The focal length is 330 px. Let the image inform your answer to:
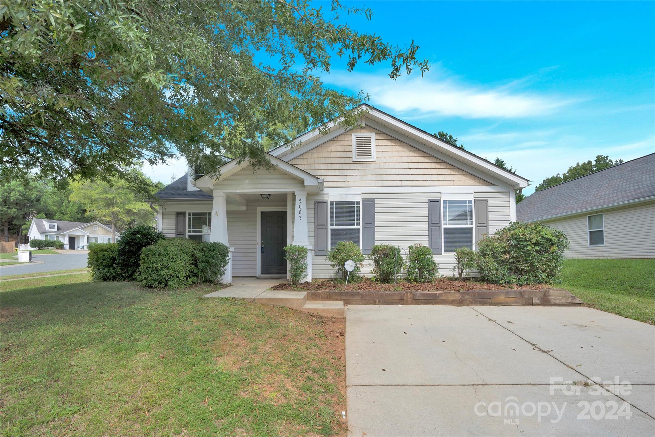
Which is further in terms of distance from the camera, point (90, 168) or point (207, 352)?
point (90, 168)

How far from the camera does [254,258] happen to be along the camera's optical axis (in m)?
10.7

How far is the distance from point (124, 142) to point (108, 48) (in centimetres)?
335

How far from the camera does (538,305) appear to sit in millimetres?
7465

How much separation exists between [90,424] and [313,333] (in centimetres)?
307

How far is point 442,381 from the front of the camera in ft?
12.3

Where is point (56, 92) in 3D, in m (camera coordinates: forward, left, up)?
(4.75, 3.91, 1.81)

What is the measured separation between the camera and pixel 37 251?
113 feet

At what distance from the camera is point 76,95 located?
16.1 feet

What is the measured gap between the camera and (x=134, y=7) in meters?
3.82

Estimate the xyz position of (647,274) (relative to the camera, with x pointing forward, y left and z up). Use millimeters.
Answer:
(10039, -9752, -1714)

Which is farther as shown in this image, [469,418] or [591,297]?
[591,297]

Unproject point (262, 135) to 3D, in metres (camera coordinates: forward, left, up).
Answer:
(7.48, 1.47, 1.87)

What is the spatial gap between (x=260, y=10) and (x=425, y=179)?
6.50 meters

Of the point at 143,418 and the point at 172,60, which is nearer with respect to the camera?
the point at 143,418

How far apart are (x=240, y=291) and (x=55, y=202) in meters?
57.6

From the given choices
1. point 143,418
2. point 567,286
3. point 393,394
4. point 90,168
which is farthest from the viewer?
point 567,286

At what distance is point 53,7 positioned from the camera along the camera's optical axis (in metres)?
2.86

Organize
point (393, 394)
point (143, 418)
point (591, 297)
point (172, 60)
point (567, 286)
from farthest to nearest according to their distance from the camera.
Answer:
point (567, 286)
point (591, 297)
point (172, 60)
point (393, 394)
point (143, 418)

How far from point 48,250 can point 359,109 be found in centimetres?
4411

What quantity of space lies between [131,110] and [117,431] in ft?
15.7

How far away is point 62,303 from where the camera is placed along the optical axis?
5.41 meters

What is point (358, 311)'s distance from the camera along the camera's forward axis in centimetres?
678
